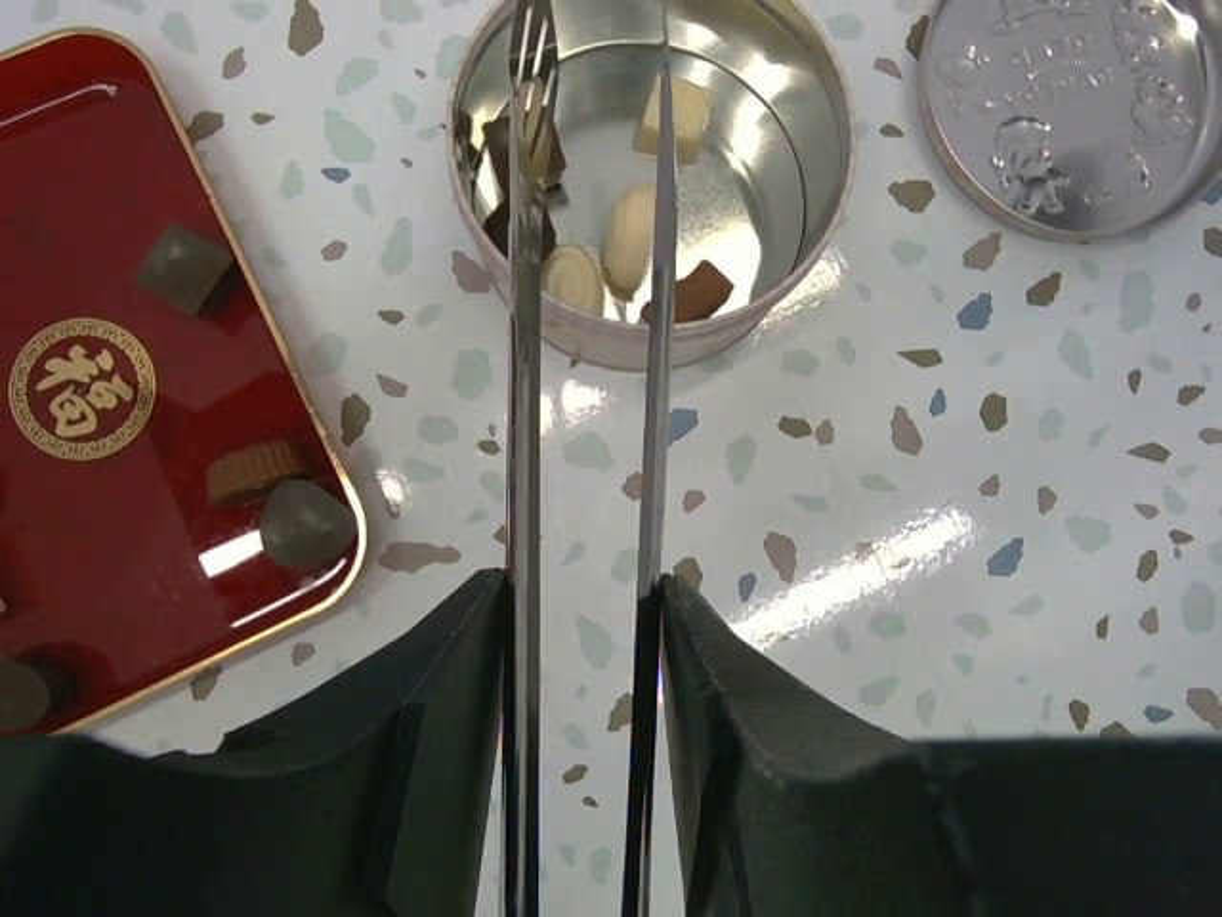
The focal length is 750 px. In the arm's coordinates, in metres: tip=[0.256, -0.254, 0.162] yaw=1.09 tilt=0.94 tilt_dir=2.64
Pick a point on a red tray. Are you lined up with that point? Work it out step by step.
Red tray: at (134, 583)
Where the gripper would land if lowered straight down: (586, 562)
Gap right in the image ≈ -0.174 m
Gap up in the image ≈ -0.008 m
Image right, in the arm's axes = (cos(yaw), sin(yaw)) = (cos(1.09), sin(1.09)) = (0.462, 0.887)
Image up, in the arm's axes = (-sin(yaw), cos(yaw)) = (-0.887, 0.462)
Move = gap right · image right + gap up · image up = -0.174 · (0.462, 0.887) + (-0.008) · (-0.887, 0.462) = (-0.073, -0.158) m
New position = tip + move = (0.256, -0.254) + (-0.073, -0.158) = (0.183, -0.412) m
Length of the move = √((-0.073)² + (-0.158)²) = 0.174 m
Lined up (within 0.02 m)? 0.174 ≥ 0.02, so no
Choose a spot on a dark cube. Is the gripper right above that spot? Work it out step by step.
Dark cube: at (188, 268)
Where the gripper would land if lowered straight down: (586, 562)
Gap right in the image ≈ -0.148 m
Gap up in the image ≈ 0.109 m
Image right, in the arm's axes = (cos(yaw), sin(yaw)) = (cos(1.09), sin(1.09)) = (0.462, 0.887)
Image up, in the arm's axes = (-sin(yaw), cos(yaw)) = (-0.887, 0.462)
Move = gap right · image right + gap up · image up = -0.148 · (0.462, 0.887) + 0.109 · (-0.887, 0.462) = (-0.165, -0.081) m
New position = tip + move = (0.256, -0.254) + (-0.165, -0.081) = (0.091, -0.335) m
Length of the move = √((-0.165)² + (-0.081)²) = 0.184 m
Lined up (within 0.02 m)? 0.184 ≥ 0.02, so no
